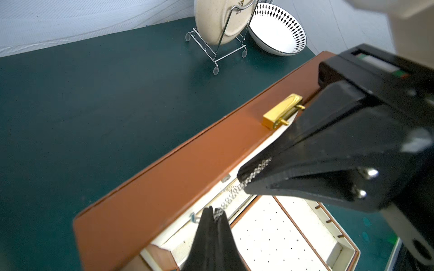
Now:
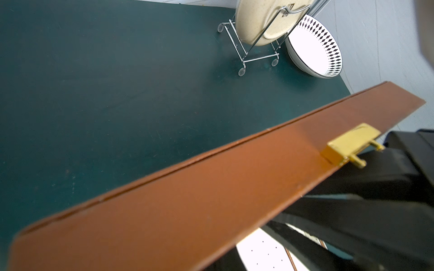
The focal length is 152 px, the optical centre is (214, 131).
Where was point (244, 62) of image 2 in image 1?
[215, 62]
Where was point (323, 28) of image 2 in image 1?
[281, 10]
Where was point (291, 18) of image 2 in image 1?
[245, 12]
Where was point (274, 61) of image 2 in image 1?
[244, 52]
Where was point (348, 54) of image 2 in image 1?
[311, 27]
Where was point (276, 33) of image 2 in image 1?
[236, 29]
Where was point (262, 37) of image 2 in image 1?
[225, 36]
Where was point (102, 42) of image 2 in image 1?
[86, 80]
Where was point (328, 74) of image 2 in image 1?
[295, 50]
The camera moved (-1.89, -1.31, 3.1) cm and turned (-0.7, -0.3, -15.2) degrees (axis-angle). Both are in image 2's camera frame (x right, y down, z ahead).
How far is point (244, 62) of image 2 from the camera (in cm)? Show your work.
In image 1: (215, 62)
Lens distortion: small, but non-square pixels can throw off triangulation
Depth ≈ 35.3 cm
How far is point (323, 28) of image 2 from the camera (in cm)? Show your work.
In image 1: (281, 10)
Lens distortion: small, but non-square pixels can throw off triangulation
Depth ≈ 47.6 cm
